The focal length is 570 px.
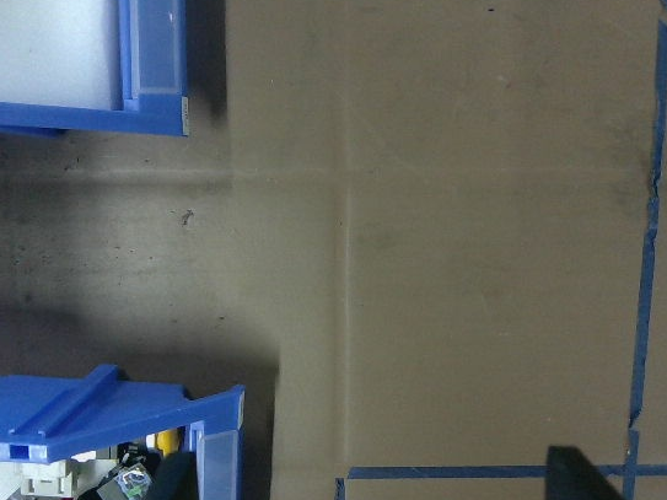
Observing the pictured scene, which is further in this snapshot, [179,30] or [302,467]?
[302,467]

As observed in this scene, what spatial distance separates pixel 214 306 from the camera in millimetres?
434

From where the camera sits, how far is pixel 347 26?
408mm

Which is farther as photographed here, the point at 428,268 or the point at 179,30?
the point at 428,268

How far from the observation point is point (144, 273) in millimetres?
429

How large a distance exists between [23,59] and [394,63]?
0.263 metres

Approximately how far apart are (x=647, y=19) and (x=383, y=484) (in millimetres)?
404

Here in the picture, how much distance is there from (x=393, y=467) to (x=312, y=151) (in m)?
0.258

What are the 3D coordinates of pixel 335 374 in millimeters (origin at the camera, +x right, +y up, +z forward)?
(2, -97, 443)

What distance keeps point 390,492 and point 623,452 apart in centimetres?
19.1

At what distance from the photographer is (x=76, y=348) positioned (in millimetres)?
436

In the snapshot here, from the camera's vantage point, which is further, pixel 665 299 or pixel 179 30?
pixel 665 299

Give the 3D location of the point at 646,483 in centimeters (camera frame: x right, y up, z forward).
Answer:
(25.5, -19.0, 46.1)

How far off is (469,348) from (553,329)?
66 mm

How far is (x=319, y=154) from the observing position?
420 mm

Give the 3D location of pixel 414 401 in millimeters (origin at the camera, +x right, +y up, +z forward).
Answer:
(64, -119, 447)

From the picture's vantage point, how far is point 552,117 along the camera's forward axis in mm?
419

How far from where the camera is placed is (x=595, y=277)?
17.18 inches

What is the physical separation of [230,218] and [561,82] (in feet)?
0.862

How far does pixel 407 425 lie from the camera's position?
0.450m

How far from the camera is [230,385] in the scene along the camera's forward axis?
1.454 ft
